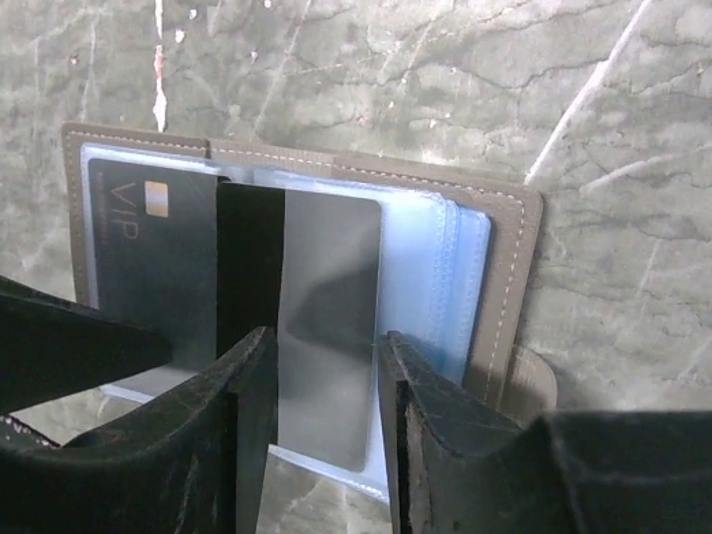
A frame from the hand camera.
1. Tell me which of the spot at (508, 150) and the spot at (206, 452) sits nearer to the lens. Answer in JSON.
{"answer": "spot at (206, 452)"}
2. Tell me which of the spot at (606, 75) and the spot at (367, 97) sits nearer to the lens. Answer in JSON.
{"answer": "spot at (606, 75)"}
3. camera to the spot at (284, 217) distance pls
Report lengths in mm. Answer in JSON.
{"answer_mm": 157}
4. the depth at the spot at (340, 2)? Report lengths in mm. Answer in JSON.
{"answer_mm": 144}
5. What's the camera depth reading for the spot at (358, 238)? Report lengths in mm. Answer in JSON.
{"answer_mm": 149}
